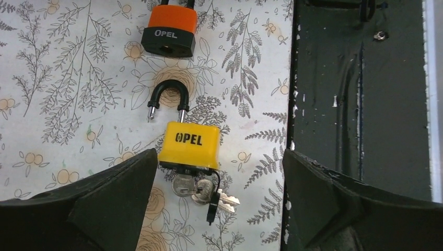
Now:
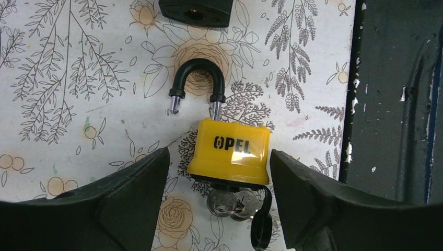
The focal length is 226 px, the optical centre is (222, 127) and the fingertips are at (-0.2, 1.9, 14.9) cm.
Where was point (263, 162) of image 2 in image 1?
[212, 151]
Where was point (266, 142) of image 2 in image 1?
[215, 136]
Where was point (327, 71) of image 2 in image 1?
[271, 86]
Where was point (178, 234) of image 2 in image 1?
[153, 215]
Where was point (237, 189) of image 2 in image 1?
[195, 174]
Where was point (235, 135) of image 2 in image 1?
[191, 131]
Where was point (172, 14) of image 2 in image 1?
[152, 50]
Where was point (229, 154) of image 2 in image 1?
[186, 146]
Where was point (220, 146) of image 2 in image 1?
[179, 140]
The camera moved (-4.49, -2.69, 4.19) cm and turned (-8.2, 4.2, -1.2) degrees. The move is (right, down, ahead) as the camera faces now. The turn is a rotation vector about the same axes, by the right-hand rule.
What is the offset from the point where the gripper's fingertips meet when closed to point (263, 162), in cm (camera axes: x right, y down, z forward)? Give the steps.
Same point in image 1: (212, 151)
Lens distortion: small
With the camera's turn undone = (212, 151) rotated by (8.2, -4.2, 1.2) degrees = (195, 118)
Disparity in x = 195 - 263 = -68 px
Pixels from centre = 195 - 222 = -27 px
Depth = (focal length * move right - pixels from centre * move ahead) / disparity = (226 * (-4.49) - (-27) * 4.19) / (-68) = (-1014.74 - (-113.13)) / (-68) = -901.61 / (-68) = 13.3 cm
Right of the camera = (x - centre x) * depth / focal length = (263 - 222) * 13.3 / 226 = 2.4 cm
Down from the camera = (y - centre y) * depth / focal length = (162 - 127) * 13.3 / 226 = 2.1 cm
Offset = (right, down, depth) - fingertips = (2.4, 2.1, 13.3) - (-0.2, 1.9, 14.9) = (2.6, 0.2, -1.6) cm
Between the fingers? maybe
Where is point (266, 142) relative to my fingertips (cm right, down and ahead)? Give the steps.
Same point in image 1: (215, 136)
Lens distortion: small
With the camera's turn undone = (215, 136) rotated by (8.2, -4.2, 1.2) degrees = (198, 103)
Disparity in x = 198 - 266 = -68 px
Pixels from centre = 198 - 222 = -24 px
Depth = (focal length * move right - pixels from centre * move ahead) / disparity = (226 * (-4.49) - (-24) * 4.19) / (-68) = (-1014.74 - (-100.56)) / (-68) = -914.18 / (-68) = 13.4 cm
Right of the camera = (x - centre x) * depth / focal length = (266 - 222) * 13.4 / 226 = 2.6 cm
Down from the camera = (y - centre y) * depth / focal length = (142 - 127) * 13.4 / 226 = 0.9 cm
Offset = (right, down, depth) - fingertips = (2.6, 0.9, 13.4) - (-0.2, 1.9, 14.9) = (2.8, -1.0, -1.5) cm
Between the fingers? no
